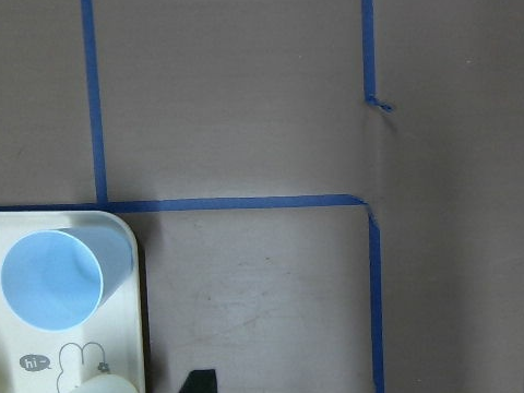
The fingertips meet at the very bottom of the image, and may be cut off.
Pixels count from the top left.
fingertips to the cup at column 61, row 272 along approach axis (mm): 269
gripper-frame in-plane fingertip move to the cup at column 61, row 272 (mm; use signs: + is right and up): -251, -38
